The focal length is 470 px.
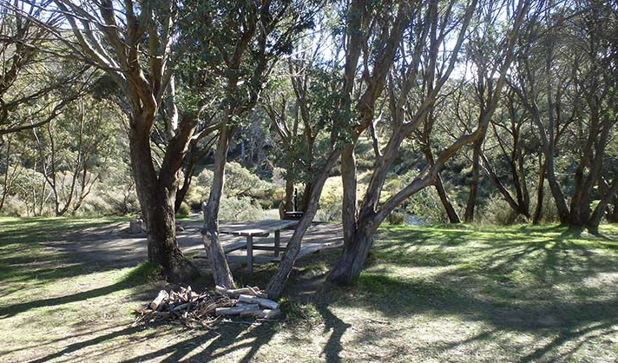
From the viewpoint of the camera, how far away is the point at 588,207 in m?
13.8

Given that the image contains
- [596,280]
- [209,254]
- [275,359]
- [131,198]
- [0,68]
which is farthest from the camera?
[131,198]

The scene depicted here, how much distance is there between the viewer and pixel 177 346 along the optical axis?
4.71 m

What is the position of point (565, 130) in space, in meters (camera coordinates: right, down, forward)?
(10.44, -2.07, 19.23)

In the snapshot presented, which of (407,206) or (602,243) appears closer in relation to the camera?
(602,243)

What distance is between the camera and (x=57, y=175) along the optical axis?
27.9m

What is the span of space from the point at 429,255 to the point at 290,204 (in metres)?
8.44

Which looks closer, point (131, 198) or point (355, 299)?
point (355, 299)

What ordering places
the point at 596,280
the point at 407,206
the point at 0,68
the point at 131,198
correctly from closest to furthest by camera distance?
the point at 596,280 → the point at 0,68 → the point at 407,206 → the point at 131,198

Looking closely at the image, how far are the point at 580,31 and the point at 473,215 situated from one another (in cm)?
803

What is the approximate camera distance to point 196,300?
227 inches

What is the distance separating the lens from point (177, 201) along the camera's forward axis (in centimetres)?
1712

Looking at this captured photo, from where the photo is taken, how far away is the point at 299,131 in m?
18.6

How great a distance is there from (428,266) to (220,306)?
4.09 meters

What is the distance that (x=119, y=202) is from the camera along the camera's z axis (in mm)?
25860

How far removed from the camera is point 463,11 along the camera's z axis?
8027mm

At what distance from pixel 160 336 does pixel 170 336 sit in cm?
11

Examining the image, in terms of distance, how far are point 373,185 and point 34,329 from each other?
4.69 m

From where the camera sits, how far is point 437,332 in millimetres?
5281

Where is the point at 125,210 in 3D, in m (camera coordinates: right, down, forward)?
(-9.89, 1.57, 25.14)

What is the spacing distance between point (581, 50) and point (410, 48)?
8011 millimetres

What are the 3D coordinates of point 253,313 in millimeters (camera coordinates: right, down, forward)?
(-662, 1564, 5540)
